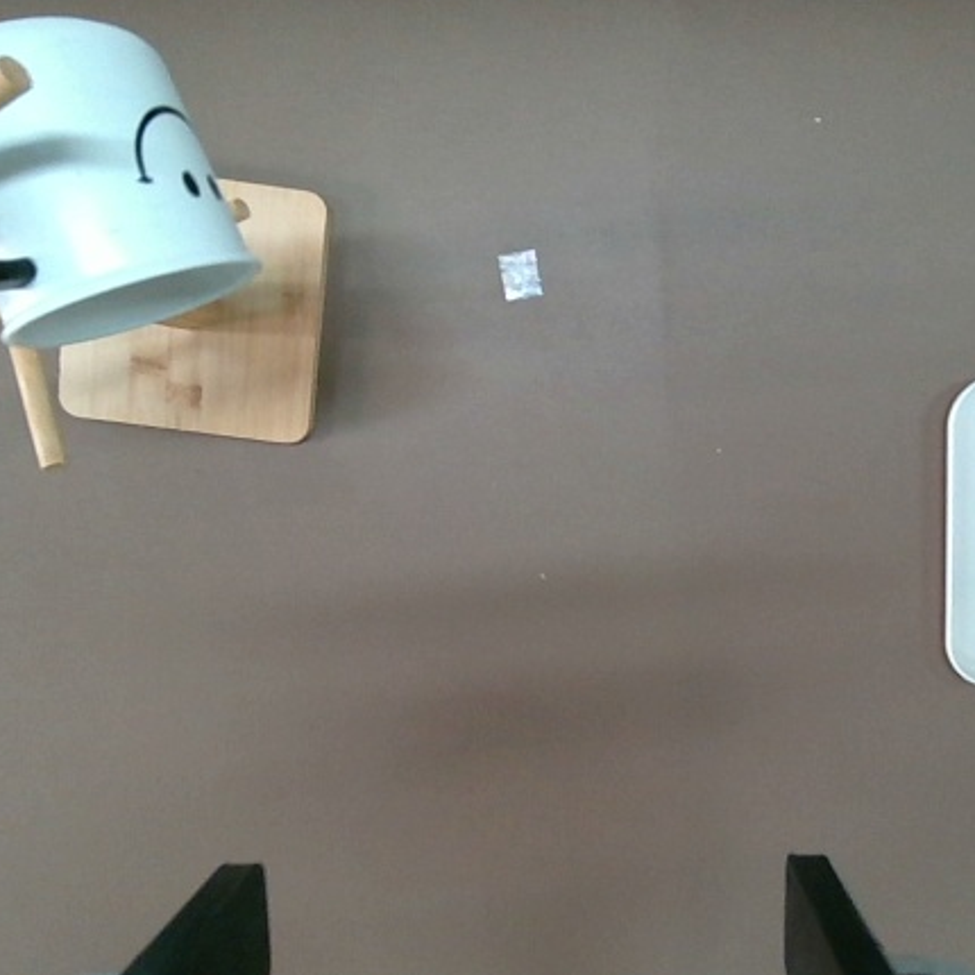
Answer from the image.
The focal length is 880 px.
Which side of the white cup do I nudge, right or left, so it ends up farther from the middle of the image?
right
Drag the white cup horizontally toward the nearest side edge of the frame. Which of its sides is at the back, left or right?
right
